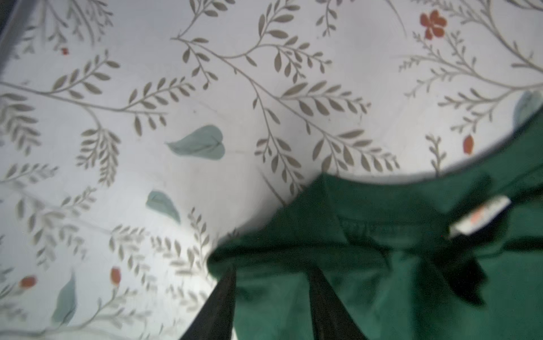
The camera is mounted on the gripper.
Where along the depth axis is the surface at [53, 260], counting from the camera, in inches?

~4.3in

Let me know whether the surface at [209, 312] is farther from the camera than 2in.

Yes

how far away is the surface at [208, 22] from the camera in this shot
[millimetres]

~103mm

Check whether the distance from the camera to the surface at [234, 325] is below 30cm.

Yes

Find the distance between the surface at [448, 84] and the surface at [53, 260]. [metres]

~0.244m

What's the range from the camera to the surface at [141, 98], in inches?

~4.1in

